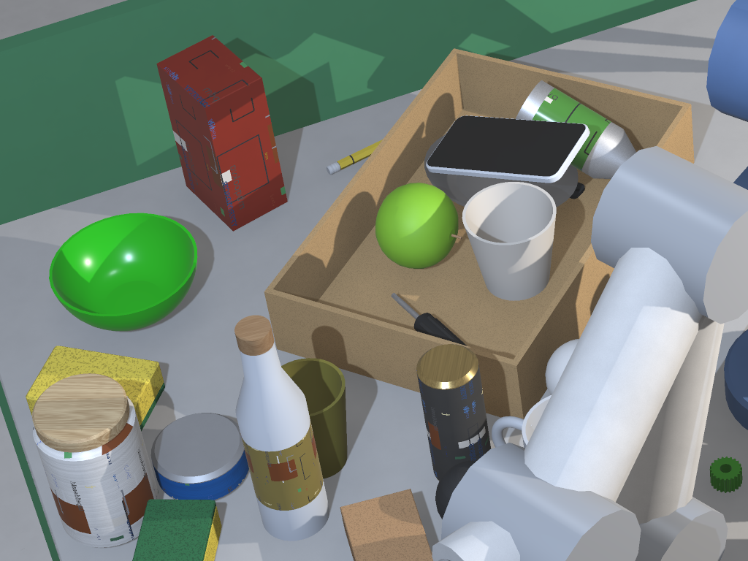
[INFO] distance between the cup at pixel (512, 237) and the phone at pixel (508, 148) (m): 0.09
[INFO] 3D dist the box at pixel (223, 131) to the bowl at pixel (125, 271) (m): 0.17
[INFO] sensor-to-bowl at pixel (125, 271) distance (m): 2.40
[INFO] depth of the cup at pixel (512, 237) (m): 2.34
